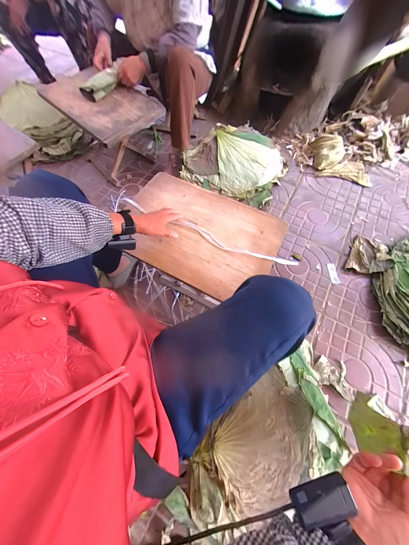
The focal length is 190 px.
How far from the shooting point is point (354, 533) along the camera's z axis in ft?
0.733

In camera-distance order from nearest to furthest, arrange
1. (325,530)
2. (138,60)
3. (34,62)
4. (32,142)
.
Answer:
(325,530)
(32,142)
(138,60)
(34,62)

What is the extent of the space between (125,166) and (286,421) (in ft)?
4.472

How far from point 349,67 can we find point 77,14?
127.4 centimetres

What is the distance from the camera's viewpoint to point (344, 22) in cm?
79.5

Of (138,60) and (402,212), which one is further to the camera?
(402,212)

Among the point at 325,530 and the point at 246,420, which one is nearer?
the point at 325,530

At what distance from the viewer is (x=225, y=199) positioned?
63.6 centimetres

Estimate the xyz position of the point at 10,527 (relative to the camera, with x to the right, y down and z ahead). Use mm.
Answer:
(-98, 128, 93)

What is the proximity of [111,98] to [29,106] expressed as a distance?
22.38 inches

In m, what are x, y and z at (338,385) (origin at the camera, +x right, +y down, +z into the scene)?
(0.444, 0.377, 0.639)

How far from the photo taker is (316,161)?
103.9cm

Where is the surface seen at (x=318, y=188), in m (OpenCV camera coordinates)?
(0.599, -0.442, 1.012)

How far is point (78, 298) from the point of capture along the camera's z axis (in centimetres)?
27.6

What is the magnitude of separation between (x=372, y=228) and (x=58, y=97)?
1455 millimetres

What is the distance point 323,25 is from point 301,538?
1.488m

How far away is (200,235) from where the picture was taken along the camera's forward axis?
570mm

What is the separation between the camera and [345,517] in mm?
227

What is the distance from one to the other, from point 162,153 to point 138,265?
76.5 centimetres

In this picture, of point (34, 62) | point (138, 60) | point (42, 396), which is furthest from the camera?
point (34, 62)

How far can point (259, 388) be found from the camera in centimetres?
58.1

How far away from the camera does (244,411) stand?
0.556 metres

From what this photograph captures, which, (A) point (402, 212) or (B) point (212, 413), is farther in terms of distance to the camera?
(A) point (402, 212)
